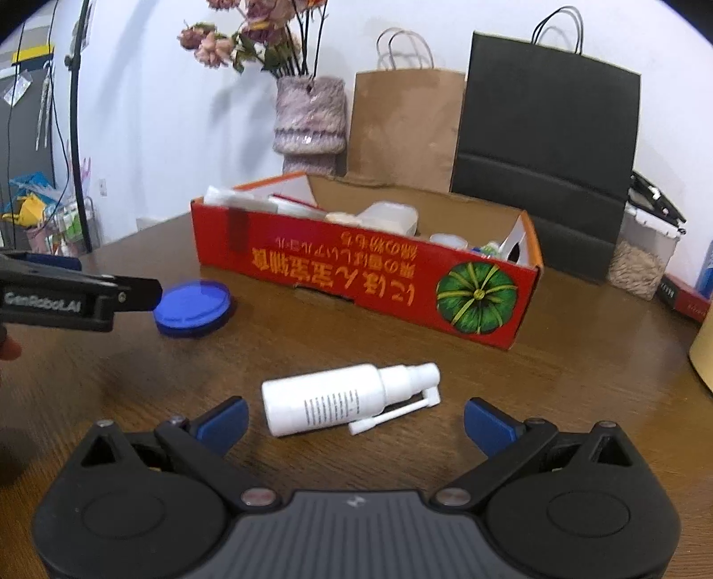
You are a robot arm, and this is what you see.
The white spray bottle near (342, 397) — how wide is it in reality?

The white spray bottle near (342, 397): about 3.6 cm.

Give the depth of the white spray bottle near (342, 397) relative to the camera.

Somewhere near 16.1 cm.

